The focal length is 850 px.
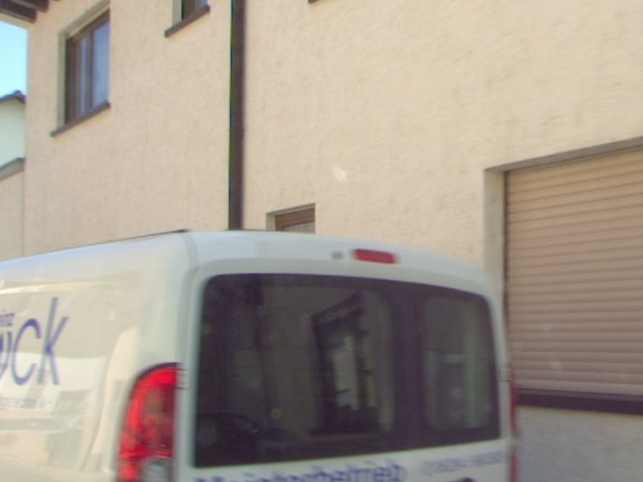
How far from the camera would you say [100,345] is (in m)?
2.65

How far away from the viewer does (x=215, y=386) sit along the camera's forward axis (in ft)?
8.22

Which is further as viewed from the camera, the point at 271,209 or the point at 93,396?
the point at 271,209

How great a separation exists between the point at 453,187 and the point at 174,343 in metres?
3.28

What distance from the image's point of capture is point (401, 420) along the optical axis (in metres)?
2.95

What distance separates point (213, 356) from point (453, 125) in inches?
133

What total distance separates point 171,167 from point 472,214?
4404 mm

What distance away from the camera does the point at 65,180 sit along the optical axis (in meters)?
11.6

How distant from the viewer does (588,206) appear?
476 centimetres

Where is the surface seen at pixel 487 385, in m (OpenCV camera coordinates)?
(0.65, 0.54, 3.24)

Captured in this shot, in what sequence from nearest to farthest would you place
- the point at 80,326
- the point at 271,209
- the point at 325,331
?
the point at 80,326, the point at 325,331, the point at 271,209

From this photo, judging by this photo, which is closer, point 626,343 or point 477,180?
point 626,343

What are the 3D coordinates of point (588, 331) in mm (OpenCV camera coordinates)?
(1522, 492, 4681)

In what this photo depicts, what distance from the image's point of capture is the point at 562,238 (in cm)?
488

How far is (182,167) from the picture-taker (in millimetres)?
8728

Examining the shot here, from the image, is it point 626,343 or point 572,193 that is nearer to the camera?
point 626,343

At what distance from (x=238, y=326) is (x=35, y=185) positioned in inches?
421

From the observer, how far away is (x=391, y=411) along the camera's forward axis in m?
2.80

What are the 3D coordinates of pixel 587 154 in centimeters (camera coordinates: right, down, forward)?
(149, -47, 467)

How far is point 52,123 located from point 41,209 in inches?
45.3

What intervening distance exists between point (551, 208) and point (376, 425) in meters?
2.22

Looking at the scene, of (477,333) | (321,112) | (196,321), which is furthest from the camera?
(321,112)

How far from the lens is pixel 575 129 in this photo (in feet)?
15.3
